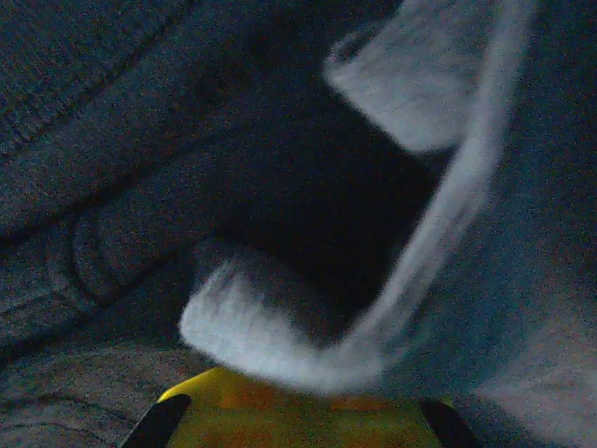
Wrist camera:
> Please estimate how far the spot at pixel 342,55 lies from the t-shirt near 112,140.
2 inches
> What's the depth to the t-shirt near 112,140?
3 inches
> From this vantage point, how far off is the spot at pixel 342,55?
3 inches
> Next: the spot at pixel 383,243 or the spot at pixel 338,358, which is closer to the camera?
the spot at pixel 338,358
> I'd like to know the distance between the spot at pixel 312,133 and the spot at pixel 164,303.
2 inches
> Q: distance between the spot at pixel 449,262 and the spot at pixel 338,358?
1 inch
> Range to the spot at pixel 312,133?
3 inches
